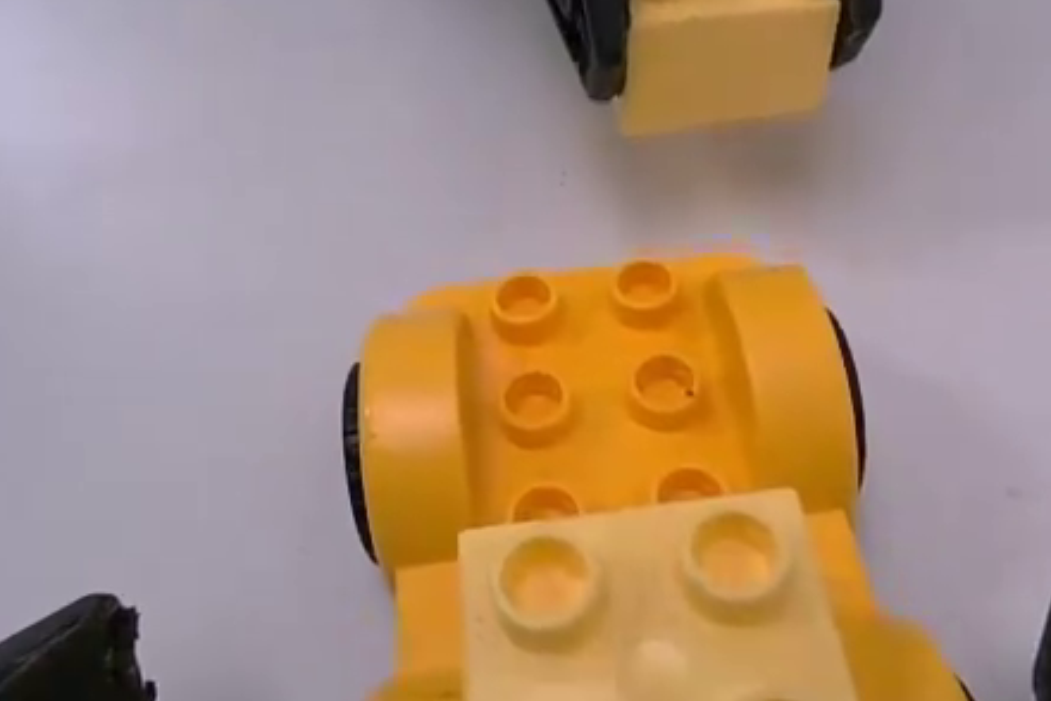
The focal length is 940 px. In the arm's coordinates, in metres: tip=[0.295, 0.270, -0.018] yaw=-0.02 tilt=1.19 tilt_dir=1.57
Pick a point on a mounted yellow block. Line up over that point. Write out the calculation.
Mounted yellow block: pixel (649, 664)
Where the gripper would land: (588, 644)
Offset right in the image ≈ 0.005 m
Offset up in the image ≈ -0.008 m
Image right, in the arm's axes = (cos(yaw), sin(yaw)) = (cos(-0.02), sin(-0.02)) = (1.000, -0.020)
Image up, in the arm's axes = (-sin(yaw), cos(yaw)) = (0.020, 1.000)
Move = offset right × image right + offset up × image up = 0.005 × (1.000, -0.020) + (-0.008) × (0.020, 1.000) = (0.005, -0.008) m
Goal = tip + move = (0.295, 0.270) + (0.005, -0.008) = (0.300, 0.262) m
Distance to move = √(0.005² + (-0.008)²) = 0.009 m
Lined up already (within 0.02 m)? 0.009 < 0.02, so yes
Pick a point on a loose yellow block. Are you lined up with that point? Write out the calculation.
Loose yellow block: pixel (725, 65)
Where the gripper would land: (588, 644)
Offset right in the image ≈ 0.021 m
Offset up in the image ≈ 0.080 m
Image right, in the arm's axes = (cos(yaw), sin(yaw)) = (cos(-0.02), sin(-0.02)) = (1.000, -0.020)
Image up, in the arm's axes = (-sin(yaw), cos(yaw)) = (0.020, 1.000)
Move = offset right × image right + offset up × image up = 0.021 × (1.000, -0.020) + 0.080 × (0.020, 1.000) = (0.023, 0.080) m
Goal = tip + move = (0.295, 0.270) + (0.023, 0.080) = (0.318, 0.350) m
Distance to move = √(0.023² + 0.080²) = 0.083 m
Lined up (within 0.02 m)? 0.083 ≥ 0.02, so no
